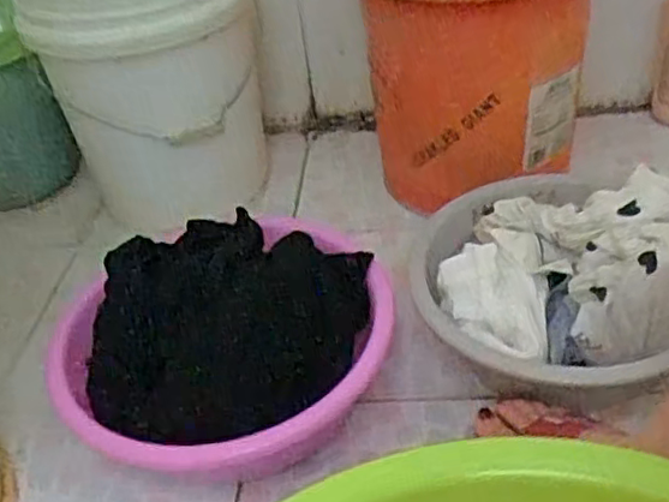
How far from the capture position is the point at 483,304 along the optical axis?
74.3 cm

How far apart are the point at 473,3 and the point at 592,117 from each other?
1.558 feet

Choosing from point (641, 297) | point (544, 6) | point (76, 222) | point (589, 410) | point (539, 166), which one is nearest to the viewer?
point (641, 297)

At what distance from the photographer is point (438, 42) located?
2.779 ft

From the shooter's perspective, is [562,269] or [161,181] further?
[161,181]

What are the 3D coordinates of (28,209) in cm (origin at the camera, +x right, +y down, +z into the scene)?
(-42.8, -5.8, 109.0)

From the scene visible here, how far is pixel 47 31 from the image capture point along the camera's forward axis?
32.72 inches

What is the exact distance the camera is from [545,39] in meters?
0.899

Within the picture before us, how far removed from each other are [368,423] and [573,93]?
494 millimetres

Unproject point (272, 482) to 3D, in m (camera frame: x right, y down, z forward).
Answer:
(-0.058, 0.216, 0.716)

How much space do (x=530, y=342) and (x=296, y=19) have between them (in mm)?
532

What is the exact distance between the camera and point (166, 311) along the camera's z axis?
30.80 inches

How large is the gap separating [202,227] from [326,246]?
130 mm

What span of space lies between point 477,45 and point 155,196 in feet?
1.541

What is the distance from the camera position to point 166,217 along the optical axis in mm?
1080

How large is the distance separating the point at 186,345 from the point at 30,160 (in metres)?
0.419

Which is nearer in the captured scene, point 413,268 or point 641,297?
point 641,297

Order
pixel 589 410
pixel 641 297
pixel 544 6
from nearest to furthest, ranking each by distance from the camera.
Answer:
pixel 641 297 < pixel 589 410 < pixel 544 6

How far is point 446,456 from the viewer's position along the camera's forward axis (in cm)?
48.9

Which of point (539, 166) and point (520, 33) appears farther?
point (539, 166)

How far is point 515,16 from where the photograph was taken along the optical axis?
83.2 cm

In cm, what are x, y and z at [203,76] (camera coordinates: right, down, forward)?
(-15.7, -21.1, 92.6)

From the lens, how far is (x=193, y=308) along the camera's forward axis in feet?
2.585
